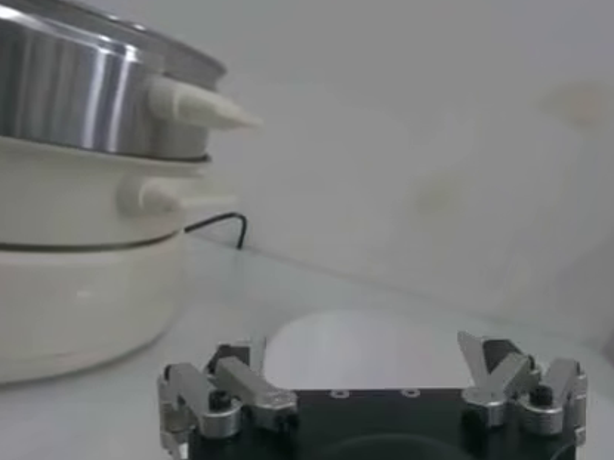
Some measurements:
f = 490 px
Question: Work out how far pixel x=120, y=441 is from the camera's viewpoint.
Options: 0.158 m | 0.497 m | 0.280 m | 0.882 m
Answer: 0.280 m

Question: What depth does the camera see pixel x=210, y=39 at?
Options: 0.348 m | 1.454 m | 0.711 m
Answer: 0.711 m

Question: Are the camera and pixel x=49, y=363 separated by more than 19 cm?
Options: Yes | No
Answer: Yes

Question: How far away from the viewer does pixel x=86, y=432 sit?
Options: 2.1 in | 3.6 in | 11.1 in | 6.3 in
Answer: 11.1 in

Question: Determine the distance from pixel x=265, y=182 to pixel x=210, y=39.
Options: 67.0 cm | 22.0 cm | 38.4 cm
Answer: 22.0 cm

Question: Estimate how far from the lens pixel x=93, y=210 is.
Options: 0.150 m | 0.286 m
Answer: 0.286 m

